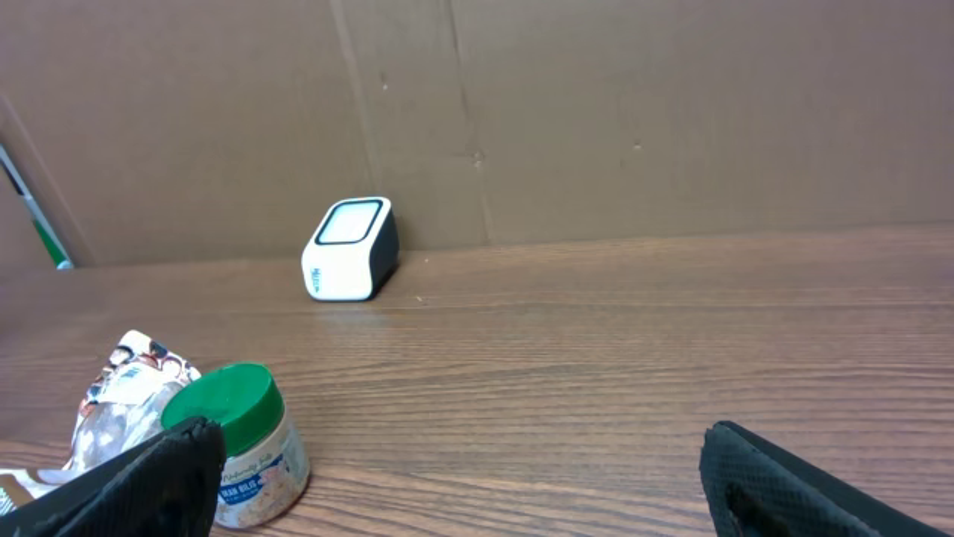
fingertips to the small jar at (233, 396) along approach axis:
16 cm
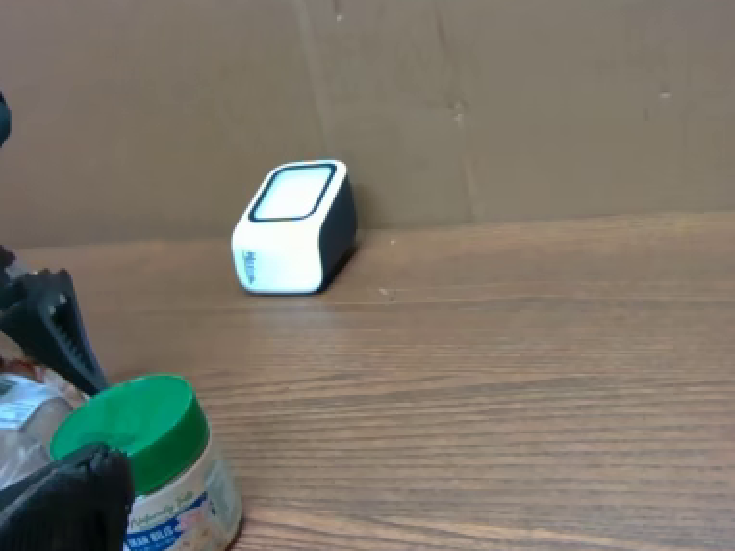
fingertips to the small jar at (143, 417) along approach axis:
16 cm
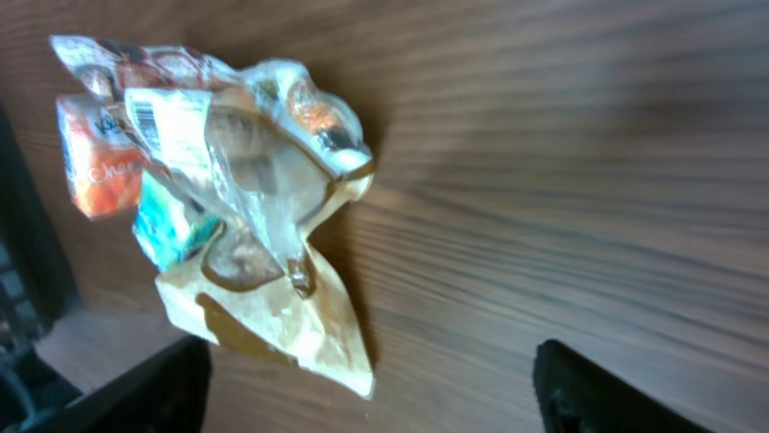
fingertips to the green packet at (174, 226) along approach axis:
15 cm
